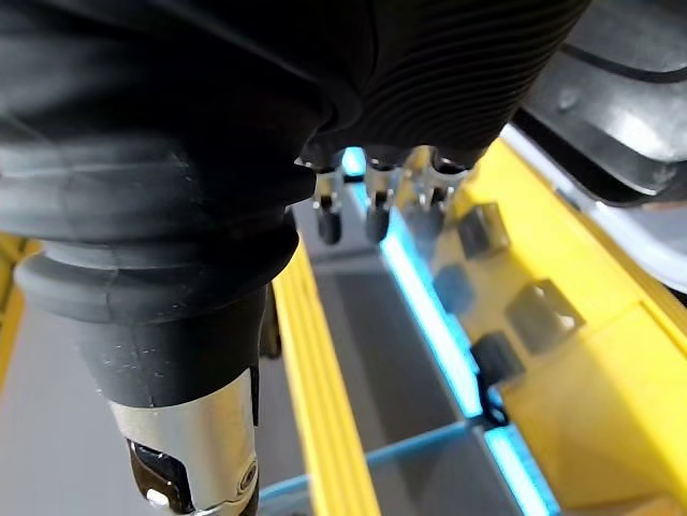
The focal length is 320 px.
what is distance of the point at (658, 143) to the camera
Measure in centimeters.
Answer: About 17.7 centimeters.
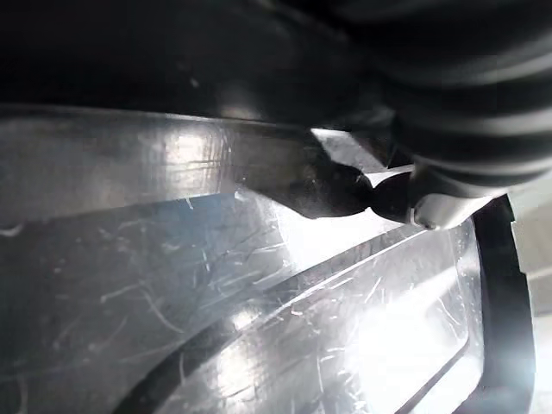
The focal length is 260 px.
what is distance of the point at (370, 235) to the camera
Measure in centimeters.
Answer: About 10.8 centimeters.
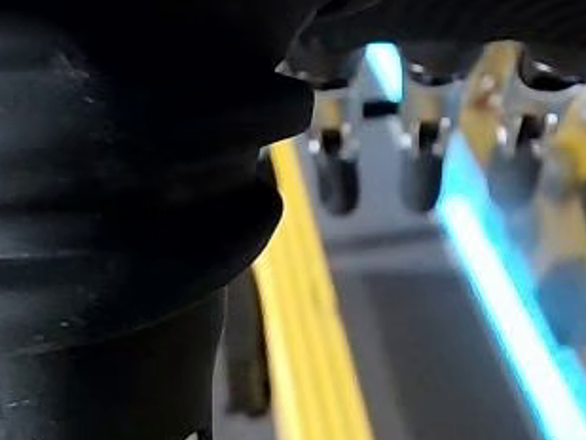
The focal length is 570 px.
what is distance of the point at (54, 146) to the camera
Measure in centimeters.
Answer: About 5.6 centimeters.
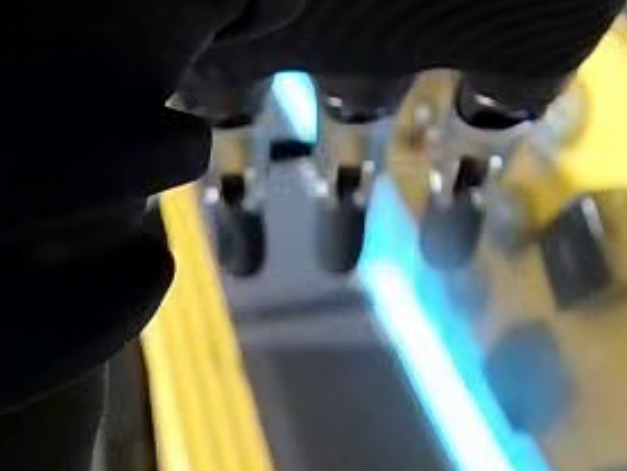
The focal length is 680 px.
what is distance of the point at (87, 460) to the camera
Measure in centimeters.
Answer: About 8.1 centimeters.
